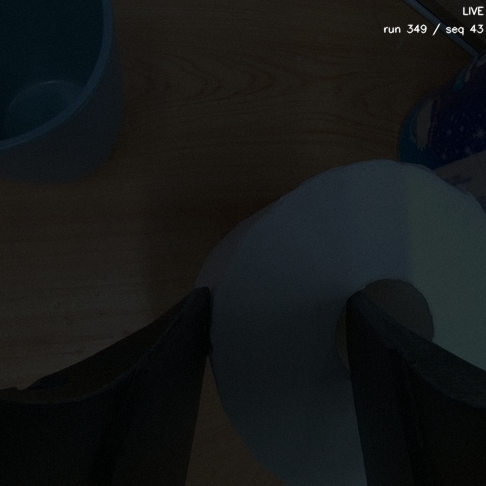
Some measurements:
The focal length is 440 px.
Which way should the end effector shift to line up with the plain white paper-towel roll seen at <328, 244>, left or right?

Right, no doubt.

